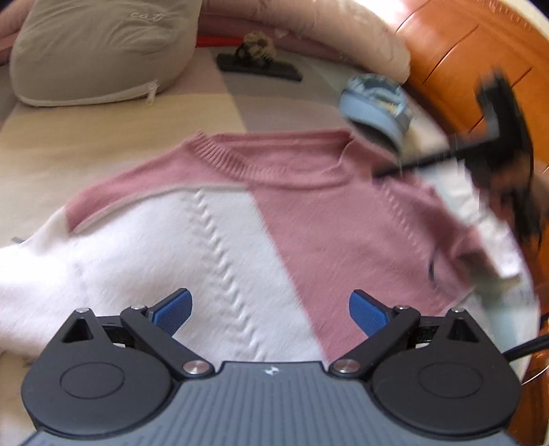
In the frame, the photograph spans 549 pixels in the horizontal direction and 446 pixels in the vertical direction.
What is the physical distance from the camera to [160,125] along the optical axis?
253mm

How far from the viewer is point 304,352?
0.583 ft

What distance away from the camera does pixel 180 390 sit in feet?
0.172

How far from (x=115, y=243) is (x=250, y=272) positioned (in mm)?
109

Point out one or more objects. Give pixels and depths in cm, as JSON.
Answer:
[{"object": "pillow", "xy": [96, 51], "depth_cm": 19.7}, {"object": "sweater", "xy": [240, 220], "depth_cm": 22.2}, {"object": "bed", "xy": [103, 137], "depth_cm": 21.7}, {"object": "cap", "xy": [374, 106], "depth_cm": 40.9}, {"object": "hair clip", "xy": [256, 46], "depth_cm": 36.3}, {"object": "flat case", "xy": [261, 70], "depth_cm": 38.7}]

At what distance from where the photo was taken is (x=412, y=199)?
0.331 metres

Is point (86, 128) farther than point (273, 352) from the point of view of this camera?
Yes

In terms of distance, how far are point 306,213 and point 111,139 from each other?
222 millimetres

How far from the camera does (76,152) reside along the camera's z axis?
19.6 centimetres

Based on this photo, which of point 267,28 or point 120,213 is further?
point 267,28

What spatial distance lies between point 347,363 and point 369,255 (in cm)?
20.4

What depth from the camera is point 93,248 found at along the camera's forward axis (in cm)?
15.9

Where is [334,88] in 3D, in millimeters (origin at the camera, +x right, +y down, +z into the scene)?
(132, -304, 471)

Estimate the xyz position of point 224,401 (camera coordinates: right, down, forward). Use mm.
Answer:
(-11, 39, 50)

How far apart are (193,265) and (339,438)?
0.165 meters

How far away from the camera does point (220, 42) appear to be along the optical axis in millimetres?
423

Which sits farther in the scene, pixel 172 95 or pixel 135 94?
pixel 172 95

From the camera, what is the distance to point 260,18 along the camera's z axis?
0.408 m
